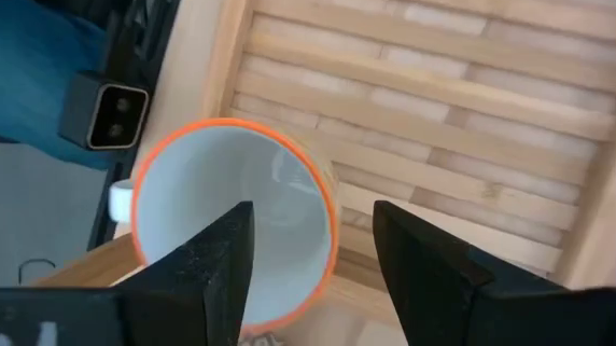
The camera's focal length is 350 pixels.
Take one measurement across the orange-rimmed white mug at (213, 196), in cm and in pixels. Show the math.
Real span ~ 8.1 cm
Endpoints: (150, 154), (329, 275)
Apparent span = sqrt((329 - 150)**2 + (275 - 154)**2) = 216 px
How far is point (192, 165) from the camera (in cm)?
15.2
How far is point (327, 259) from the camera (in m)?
0.124
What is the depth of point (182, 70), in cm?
25.3
